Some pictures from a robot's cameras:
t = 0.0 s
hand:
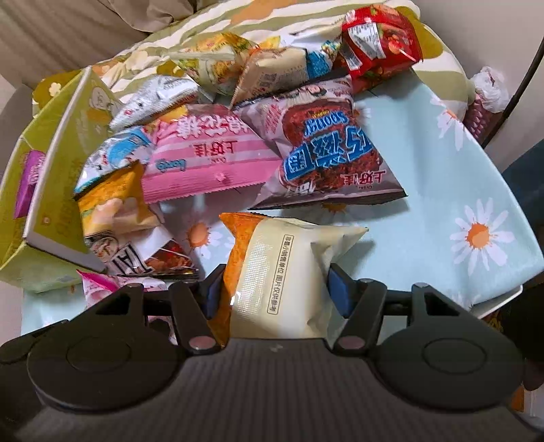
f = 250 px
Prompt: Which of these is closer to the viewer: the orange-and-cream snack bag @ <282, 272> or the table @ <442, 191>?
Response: The orange-and-cream snack bag

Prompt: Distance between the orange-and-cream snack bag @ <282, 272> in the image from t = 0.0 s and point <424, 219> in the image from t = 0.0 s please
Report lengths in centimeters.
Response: Around 12.6 cm

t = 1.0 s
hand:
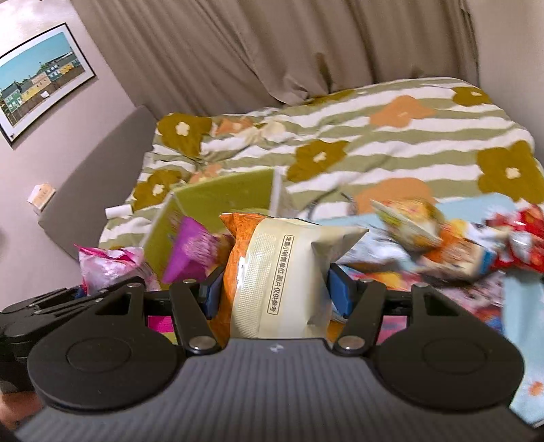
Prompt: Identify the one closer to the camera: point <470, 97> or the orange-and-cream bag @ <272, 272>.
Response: The orange-and-cream bag @ <272, 272>

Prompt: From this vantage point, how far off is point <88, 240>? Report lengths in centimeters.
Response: Around 108.0 cm

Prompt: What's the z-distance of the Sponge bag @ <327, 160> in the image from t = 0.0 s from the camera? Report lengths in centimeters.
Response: Around 15.9 cm

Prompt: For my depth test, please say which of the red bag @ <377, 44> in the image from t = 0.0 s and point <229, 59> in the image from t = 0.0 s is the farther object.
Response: Point <229, 59> in the image from t = 0.0 s

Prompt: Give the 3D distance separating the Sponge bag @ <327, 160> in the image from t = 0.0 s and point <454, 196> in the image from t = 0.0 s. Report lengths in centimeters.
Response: Around 10.6 cm

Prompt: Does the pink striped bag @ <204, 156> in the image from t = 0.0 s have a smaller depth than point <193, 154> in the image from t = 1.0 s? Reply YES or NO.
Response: YES

